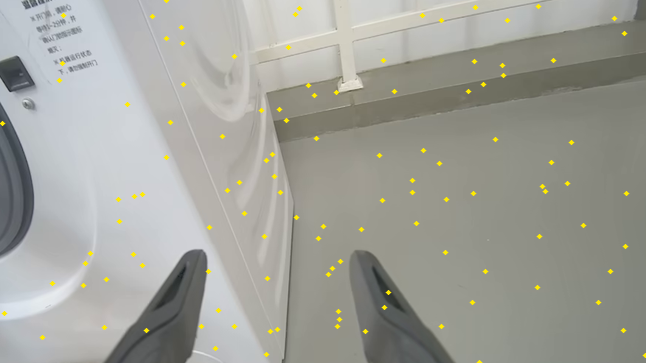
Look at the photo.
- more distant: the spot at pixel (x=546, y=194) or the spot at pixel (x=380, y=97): the spot at pixel (x=380, y=97)
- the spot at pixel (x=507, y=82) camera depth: 1.064 m
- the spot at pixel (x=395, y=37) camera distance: 1.205 m
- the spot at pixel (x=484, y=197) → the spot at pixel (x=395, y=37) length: 0.662 m
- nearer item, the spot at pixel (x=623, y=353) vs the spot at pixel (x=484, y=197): the spot at pixel (x=623, y=353)
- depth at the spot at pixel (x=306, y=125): 1.085 m
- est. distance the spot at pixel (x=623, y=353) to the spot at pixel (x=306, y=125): 0.827 m
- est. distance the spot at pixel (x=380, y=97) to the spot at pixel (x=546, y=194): 0.502 m
